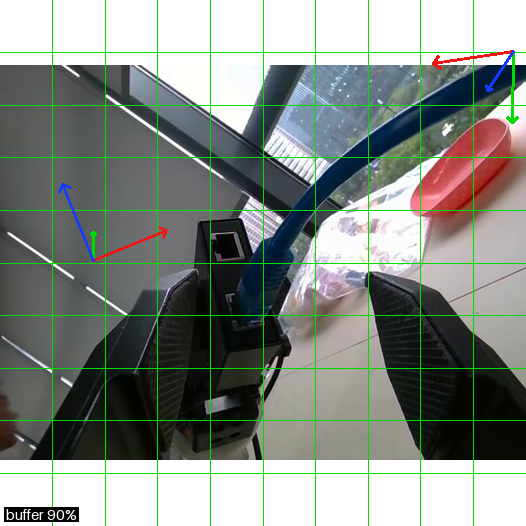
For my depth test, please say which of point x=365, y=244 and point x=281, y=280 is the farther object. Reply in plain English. Looking at point x=365, y=244 and point x=281, y=280, the one further back is point x=365, y=244.
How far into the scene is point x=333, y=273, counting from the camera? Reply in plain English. The distance between the lens and point x=333, y=273 is 56.9 centimeters.
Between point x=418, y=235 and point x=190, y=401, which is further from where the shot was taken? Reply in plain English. Between point x=190, y=401 and point x=418, y=235, the more distant from the lens is point x=418, y=235.
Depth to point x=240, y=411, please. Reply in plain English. From where the picture was taken, point x=240, y=411 is about 15.9 centimeters away.
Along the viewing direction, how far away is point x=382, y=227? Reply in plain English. The camera sees point x=382, y=227 at a depth of 53.9 centimeters.
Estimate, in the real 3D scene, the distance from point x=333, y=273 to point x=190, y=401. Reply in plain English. The Euclidean distance from point x=333, y=273 to point x=190, y=401 measures 44.4 centimeters.
